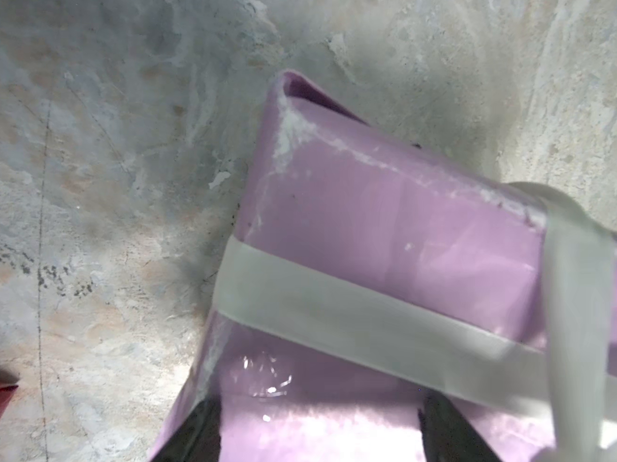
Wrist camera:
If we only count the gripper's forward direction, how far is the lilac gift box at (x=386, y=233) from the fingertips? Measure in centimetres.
approximately 1.3cm
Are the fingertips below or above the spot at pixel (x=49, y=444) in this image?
above
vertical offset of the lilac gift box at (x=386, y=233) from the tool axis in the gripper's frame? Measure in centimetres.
up: 4.9cm
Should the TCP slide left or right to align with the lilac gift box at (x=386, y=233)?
right
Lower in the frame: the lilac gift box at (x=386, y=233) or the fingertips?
the fingertips
